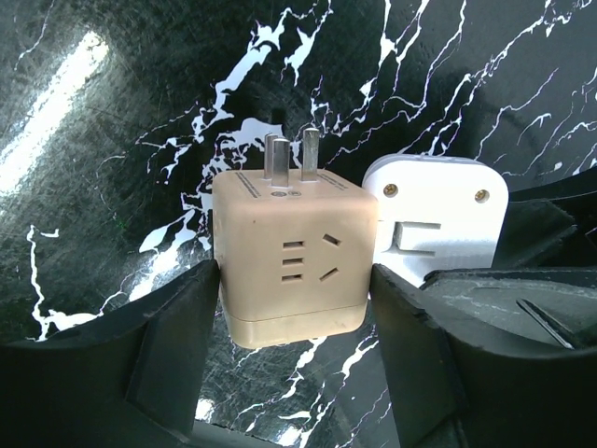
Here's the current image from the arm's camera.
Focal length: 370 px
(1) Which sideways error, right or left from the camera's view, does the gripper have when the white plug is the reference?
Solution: Left
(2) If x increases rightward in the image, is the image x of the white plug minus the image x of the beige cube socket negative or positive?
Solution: Positive
